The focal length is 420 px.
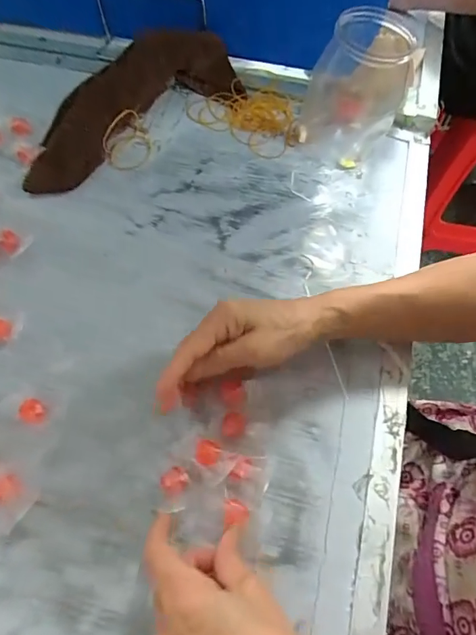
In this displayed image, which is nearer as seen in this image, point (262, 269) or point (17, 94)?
point (262, 269)

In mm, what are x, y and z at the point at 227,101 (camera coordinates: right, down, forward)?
(-13, -271, 532)

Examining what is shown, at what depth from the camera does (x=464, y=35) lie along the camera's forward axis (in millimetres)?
635

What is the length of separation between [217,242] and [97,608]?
1.091 feet

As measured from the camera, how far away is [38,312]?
1.352ft

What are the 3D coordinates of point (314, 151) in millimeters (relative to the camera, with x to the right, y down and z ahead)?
(91, -198, 502)

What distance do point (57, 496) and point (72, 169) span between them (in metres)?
0.356

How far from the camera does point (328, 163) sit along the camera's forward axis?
0.496 metres

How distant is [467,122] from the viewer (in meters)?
0.800

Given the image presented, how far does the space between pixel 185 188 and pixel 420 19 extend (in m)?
0.490

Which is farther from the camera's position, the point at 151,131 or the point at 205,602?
the point at 151,131

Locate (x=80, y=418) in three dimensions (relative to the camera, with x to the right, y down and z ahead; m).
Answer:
(-0.136, 0.087, 0.366)

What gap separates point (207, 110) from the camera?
1.726 feet

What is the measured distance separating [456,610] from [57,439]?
32.9 centimetres

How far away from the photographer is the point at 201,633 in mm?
222

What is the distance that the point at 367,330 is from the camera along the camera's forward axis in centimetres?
35.8

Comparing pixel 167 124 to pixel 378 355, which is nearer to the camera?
pixel 378 355

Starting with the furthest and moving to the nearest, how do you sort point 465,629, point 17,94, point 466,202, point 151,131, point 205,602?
1. point 466,202
2. point 17,94
3. point 151,131
4. point 465,629
5. point 205,602

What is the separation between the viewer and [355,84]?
0.502m

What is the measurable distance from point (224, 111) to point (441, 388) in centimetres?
82.9

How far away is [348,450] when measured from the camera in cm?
35.7

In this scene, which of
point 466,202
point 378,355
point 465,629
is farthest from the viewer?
point 466,202

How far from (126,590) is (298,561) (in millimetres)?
129
